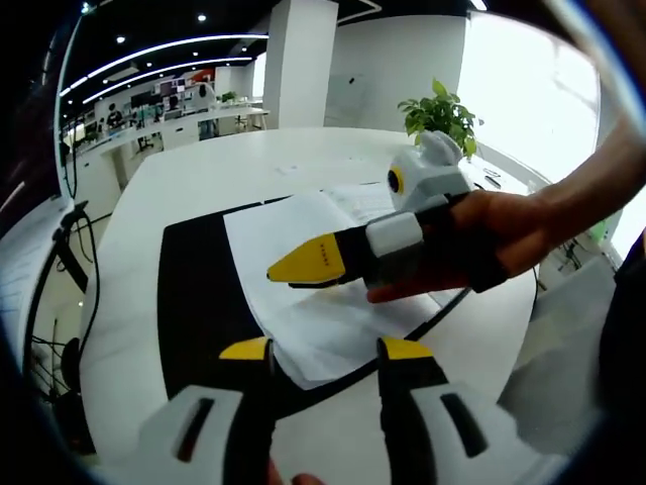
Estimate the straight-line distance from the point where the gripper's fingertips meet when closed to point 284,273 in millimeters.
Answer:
57

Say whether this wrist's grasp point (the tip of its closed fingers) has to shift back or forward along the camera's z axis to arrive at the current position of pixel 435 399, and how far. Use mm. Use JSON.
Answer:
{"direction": "back", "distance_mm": 66}

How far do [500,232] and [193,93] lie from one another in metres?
4.901

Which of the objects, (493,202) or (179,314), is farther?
(179,314)

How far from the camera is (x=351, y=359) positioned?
172 mm

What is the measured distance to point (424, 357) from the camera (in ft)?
0.256

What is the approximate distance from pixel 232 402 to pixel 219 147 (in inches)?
33.25

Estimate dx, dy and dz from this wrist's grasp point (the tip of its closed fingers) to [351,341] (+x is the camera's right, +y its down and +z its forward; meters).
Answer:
(0.021, 0.034, 0.070)

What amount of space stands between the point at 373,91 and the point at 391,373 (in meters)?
3.347

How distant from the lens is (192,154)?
62.0 centimetres

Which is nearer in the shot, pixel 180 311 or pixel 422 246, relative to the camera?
pixel 422 246

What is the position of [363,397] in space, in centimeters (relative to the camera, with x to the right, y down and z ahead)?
(3.3, 13.3, 14.5)

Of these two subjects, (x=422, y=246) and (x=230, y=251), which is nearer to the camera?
(x=422, y=246)

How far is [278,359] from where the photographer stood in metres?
0.166

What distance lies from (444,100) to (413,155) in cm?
83.6

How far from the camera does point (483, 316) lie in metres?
0.213

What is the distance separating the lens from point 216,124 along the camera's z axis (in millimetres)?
3702

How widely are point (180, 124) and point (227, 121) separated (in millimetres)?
2879

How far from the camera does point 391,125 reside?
99.45 inches

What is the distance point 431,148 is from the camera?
0.516 feet

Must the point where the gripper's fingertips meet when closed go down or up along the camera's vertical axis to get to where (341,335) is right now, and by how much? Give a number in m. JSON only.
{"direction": "down", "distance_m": 0.030}

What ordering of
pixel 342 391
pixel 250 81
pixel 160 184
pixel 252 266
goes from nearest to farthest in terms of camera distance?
pixel 342 391 < pixel 252 266 < pixel 160 184 < pixel 250 81

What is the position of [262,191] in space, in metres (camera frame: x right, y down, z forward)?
(-0.125, -0.103, 0.404)

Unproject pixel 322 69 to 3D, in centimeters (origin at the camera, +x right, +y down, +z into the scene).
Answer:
(-4.1, -238.8, 221.2)

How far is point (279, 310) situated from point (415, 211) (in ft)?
0.518

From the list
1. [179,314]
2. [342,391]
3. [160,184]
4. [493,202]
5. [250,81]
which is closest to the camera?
[493,202]

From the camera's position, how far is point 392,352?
0.287 feet
